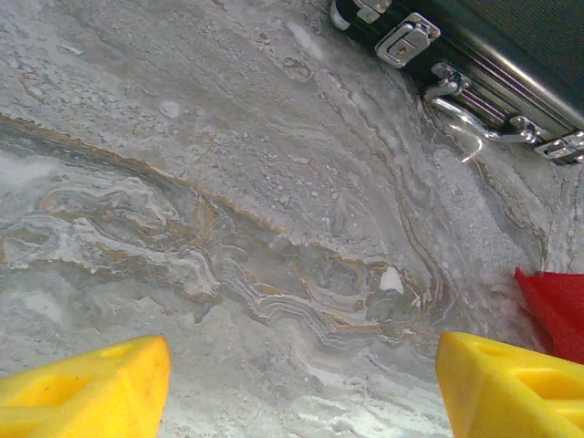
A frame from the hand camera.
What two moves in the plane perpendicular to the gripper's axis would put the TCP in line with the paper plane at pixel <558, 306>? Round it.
Move 22cm right and 12cm down.
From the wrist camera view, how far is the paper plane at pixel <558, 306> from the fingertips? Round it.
30cm from the fingertips.
